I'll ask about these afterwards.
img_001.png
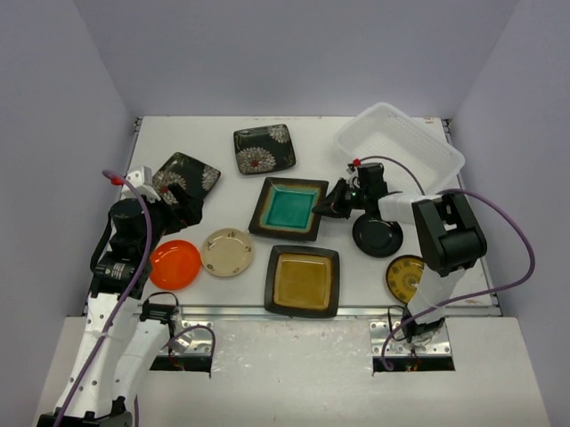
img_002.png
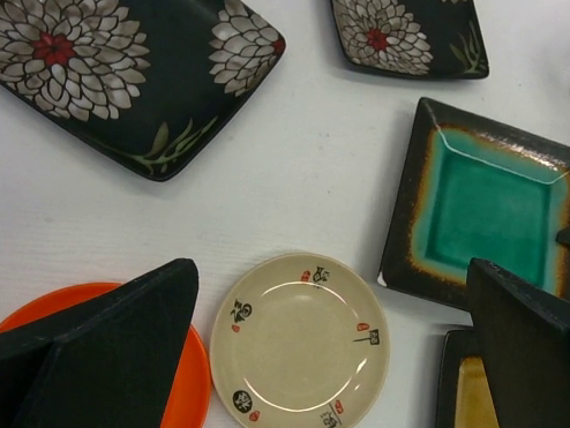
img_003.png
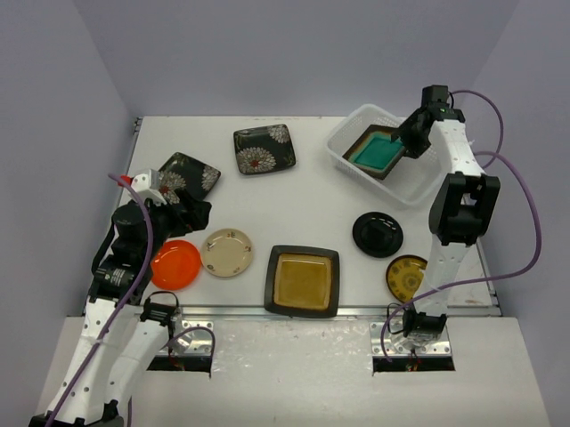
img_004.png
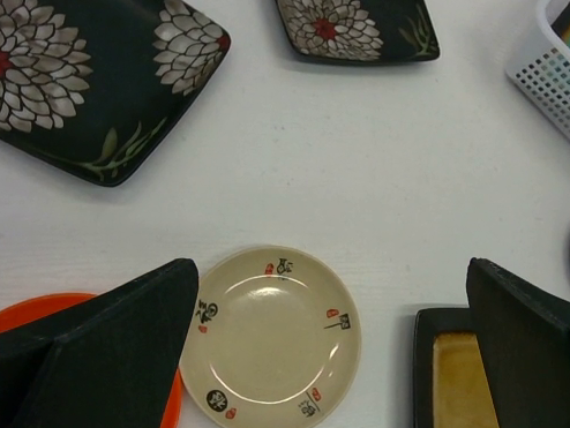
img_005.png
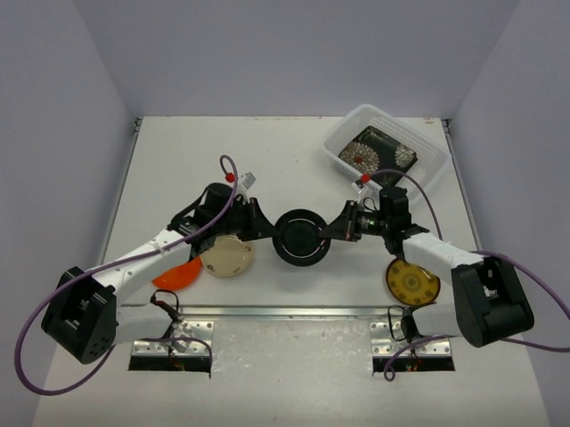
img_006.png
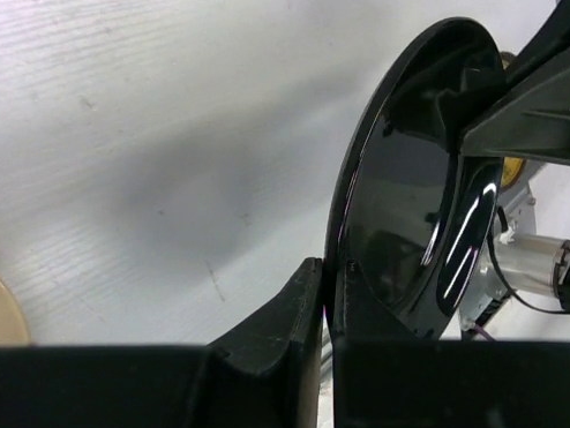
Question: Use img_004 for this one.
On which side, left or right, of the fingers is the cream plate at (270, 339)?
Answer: Left.

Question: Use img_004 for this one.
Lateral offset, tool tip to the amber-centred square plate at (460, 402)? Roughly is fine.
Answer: Right: 113 millimeters.

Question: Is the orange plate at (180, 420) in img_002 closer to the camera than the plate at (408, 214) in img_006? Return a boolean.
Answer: False

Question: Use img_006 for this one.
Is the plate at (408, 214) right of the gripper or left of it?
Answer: Right.

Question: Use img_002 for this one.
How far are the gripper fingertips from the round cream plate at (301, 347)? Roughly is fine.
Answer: 242 millimeters.

